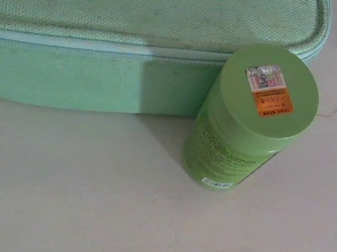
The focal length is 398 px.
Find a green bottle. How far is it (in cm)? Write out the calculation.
Location: (251, 114)
Edges: (207, 96), (289, 143)
Apparent size = √((289 - 207)² + (143 - 96)²) = 95 px
Physical size ≈ 4.5 cm
Depth = focal length · physical size / apparent size = 398 · 4.5 / 95 = 18.9 cm
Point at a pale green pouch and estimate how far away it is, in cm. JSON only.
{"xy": [114, 8], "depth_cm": 19.1}
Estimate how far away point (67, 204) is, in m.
0.246
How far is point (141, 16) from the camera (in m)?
0.194
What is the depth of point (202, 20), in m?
0.202
